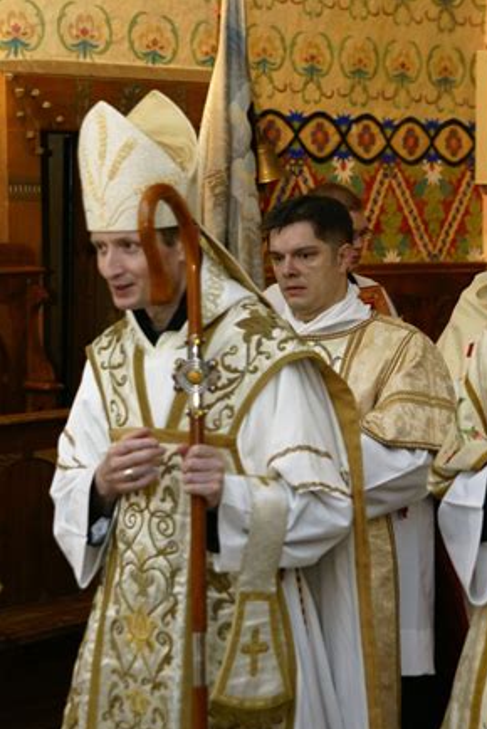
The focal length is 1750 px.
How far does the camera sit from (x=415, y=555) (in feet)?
15.6

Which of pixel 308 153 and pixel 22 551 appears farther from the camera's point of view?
pixel 308 153

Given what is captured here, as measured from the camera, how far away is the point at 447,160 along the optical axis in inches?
372

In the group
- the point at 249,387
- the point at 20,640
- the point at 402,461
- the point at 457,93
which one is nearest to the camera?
the point at 249,387

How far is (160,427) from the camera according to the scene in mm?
3554

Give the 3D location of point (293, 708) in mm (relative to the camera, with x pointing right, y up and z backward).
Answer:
(98, -682, -3491)

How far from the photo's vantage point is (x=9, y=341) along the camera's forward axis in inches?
282

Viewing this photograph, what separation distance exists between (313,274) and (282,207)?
8.0 inches

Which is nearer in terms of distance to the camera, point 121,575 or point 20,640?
point 121,575

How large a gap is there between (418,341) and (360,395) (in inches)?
8.7

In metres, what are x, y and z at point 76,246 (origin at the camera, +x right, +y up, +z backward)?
(-0.75, 0.53, -7.82)

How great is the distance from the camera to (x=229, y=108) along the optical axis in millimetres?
7188

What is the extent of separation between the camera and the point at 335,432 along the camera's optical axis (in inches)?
143

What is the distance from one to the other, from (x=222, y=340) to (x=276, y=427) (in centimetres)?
21

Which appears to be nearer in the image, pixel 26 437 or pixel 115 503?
pixel 115 503

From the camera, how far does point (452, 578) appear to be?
16.6ft

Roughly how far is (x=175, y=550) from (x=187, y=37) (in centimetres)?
488

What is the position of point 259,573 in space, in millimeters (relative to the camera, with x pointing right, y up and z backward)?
(31, -409, -3434)

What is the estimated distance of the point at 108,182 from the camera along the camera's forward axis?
350 centimetres

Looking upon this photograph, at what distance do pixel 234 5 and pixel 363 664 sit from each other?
160 inches

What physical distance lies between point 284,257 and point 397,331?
381 mm

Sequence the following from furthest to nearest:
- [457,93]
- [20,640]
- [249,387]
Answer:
[457,93]
[20,640]
[249,387]

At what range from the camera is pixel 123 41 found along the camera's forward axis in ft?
25.3
